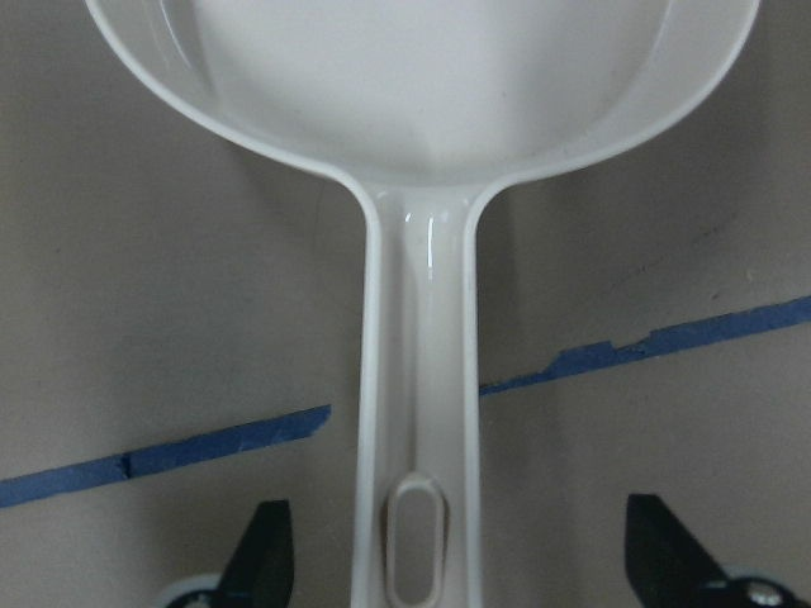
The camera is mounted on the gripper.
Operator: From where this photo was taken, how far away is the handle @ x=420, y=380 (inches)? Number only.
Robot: 6.1
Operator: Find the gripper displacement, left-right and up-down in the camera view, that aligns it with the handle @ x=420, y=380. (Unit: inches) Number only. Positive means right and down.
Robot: [-0.4, -1.5]
